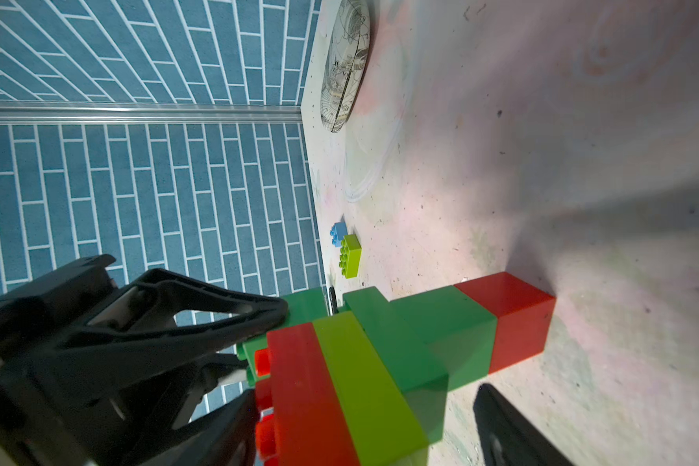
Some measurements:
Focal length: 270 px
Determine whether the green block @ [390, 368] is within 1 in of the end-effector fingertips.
Yep.
